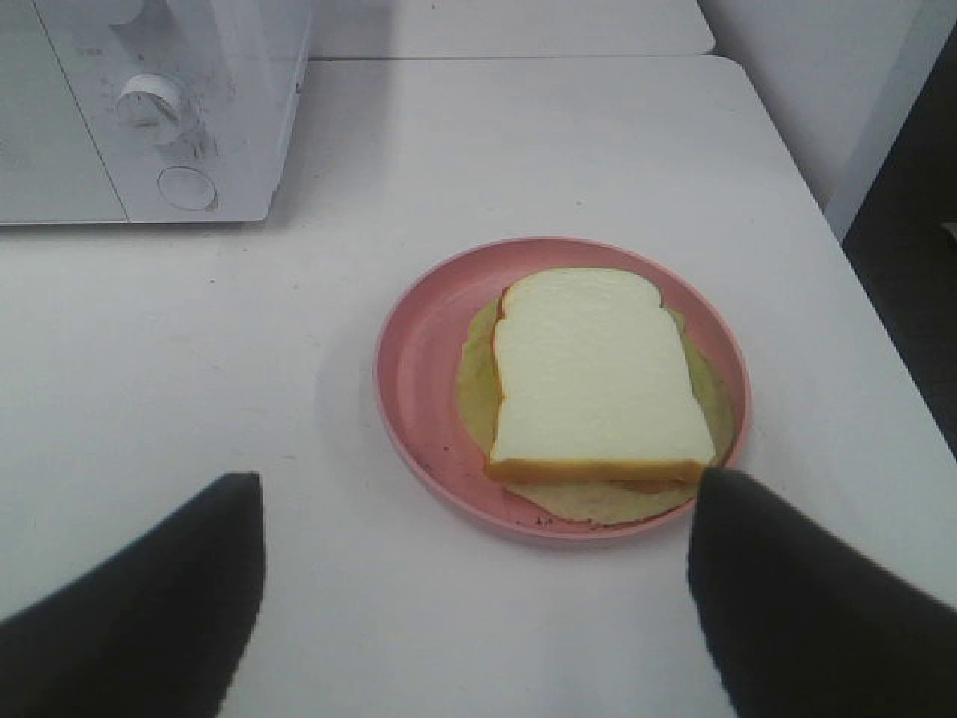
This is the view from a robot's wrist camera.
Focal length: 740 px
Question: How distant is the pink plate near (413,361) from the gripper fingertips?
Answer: 32.8 cm

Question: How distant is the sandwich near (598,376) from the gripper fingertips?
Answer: 27.3 cm

